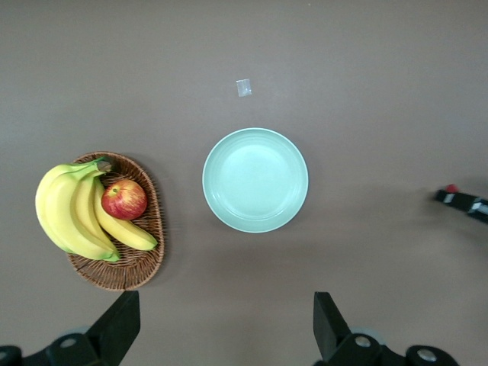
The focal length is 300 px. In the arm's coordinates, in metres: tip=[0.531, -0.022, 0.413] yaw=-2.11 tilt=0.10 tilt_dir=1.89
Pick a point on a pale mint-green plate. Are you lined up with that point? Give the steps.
Pale mint-green plate: pixel (255, 179)
Spot straight below the gripper: (255, 183)
Offset right in the picture ≈ 0.000 m
Offset up in the picture ≈ 0.008 m
Picture right, in the arm's axes = (cos(yaw), sin(yaw)) = (cos(-2.11), sin(-2.11)) = (-0.513, -0.858)
Picture up, in the arm's axes = (-sin(yaw), cos(yaw)) = (0.858, -0.513)
Move = offset right · picture right + offset up · picture up = 0.000 · (-0.513, -0.858) + 0.008 · (0.858, -0.513) = (0.007, -0.004) m
New position = tip + move = (0.531, -0.022) + (0.007, -0.004) = (0.538, -0.026) m
Distance to move = √(0.007² + (-0.004)²) = 0.008 m
Lined up (within 0.02 m)? 0.008 < 0.02, so yes
